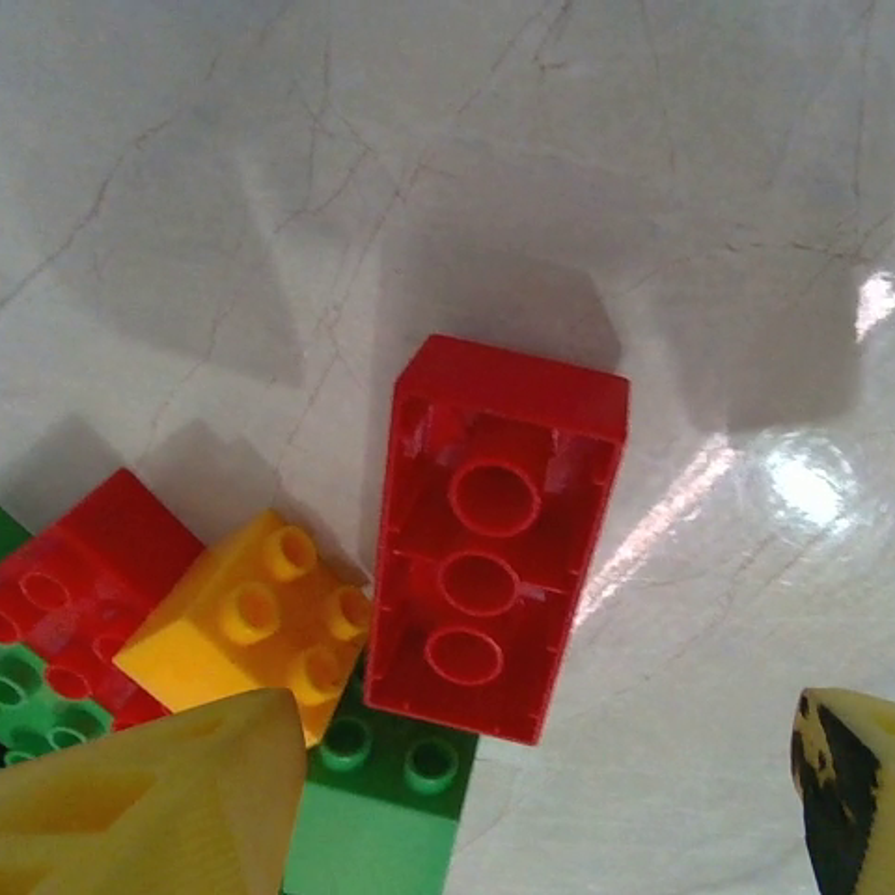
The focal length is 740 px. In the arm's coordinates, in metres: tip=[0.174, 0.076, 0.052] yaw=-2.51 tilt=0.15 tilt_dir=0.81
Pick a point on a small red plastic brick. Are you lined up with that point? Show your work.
Small red plastic brick: pixel (508, 439)
Going straight down, the gripper lands at: (565, 608)
Offset right in the image ≈ -0.009 m
Offset up in the image ≈ 0.028 m
Image right, in the arm's axes = (cos(yaw), sin(yaw)) = (cos(-2.51), sin(-2.51)) = (-0.807, -0.590)
Image up, in the arm's axes = (-sin(yaw), cos(yaw)) = (0.590, -0.807)
Move = offset right × image right + offset up × image up = -0.009 × (-0.807, -0.590) + 0.028 × (0.590, -0.807) = (0.024, -0.017) m
Goal = tip + move = (0.174, 0.076) + (0.024, -0.017) = (0.198, 0.059) m
Distance to move = √(0.024² + (-0.017)²) = 0.029 m
Lined up (within 0.02 m)? 0.029 ≥ 0.02, so no
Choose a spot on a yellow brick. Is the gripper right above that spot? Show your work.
Yellow brick: pixel (258, 616)
Going straight down, the gripper lands at: (565, 608)
Offset right in the image ≈ -0.053 m
Offset up in the image ≈ -0.007 m
Image right, in the arm's axes = (cos(yaw), sin(yaw)) = (cos(-2.51), sin(-2.51)) = (-0.807, -0.590)
Image up, in the arm's axes = (-sin(yaw), cos(yaw)) = (0.590, -0.807)
Move = offset right × image right + offset up × image up = -0.053 × (-0.807, -0.590) + (-0.007) × (0.590, -0.807) = (0.039, 0.037) m
Goal = tip + move = (0.174, 0.076) + (0.039, 0.037) = (0.213, 0.113) m
Distance to move = √(0.039² + 0.037²) = 0.054 m
Lined up (within 0.02 m)? 0.054 ≥ 0.02, so no
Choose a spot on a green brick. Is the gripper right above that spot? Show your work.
Green brick: pixel (386, 774)
Going straight down, the gripper lands at: (565, 608)
Offset right in the image ≈ -0.032 m
Offset up in the image ≈ -0.037 m
Image right, in the arm's axes = (cos(yaw), sin(yaw)) = (cos(-2.51), sin(-2.51)) = (-0.807, -0.590)
Image up, in the arm's axes = (-sin(yaw), cos(yaw)) = (0.590, -0.807)
Move = offset right × image right + offset up × image up = -0.032 × (-0.807, -0.590) + (-0.037) × (0.590, -0.807) = (0.004, 0.049) m
Goal = tip + move = (0.174, 0.076) + (0.004, 0.049) = (0.178, 0.125) m
Distance to move = √(0.004² + 0.049²) = 0.049 m
Lined up (within 0.02 m)? 0.049 ≥ 0.02, so no
